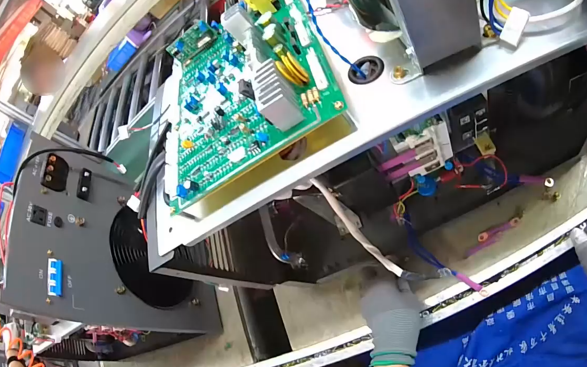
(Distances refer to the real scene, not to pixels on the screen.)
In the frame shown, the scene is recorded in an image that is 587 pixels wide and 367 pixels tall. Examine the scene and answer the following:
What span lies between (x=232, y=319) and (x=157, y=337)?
0.24 m

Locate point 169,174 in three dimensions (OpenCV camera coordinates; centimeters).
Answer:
(-11.6, -1.0, 28.6)

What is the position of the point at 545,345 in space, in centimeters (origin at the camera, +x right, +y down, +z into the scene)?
(40.4, 27.4, 36.0)

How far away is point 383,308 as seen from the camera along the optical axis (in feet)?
1.25

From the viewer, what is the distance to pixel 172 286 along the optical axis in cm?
53.5

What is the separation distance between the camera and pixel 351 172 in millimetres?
322

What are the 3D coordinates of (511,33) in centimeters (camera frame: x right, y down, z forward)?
(14.8, -11.1, 17.1)

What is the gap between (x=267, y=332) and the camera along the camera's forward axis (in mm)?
616

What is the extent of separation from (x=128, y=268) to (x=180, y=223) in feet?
0.86

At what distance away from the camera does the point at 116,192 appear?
1.708 feet

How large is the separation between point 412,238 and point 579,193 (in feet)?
0.90

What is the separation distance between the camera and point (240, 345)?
0.56m

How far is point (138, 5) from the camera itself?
0.55 m

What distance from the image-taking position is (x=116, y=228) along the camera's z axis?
0.49 meters

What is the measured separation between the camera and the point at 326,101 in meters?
0.22
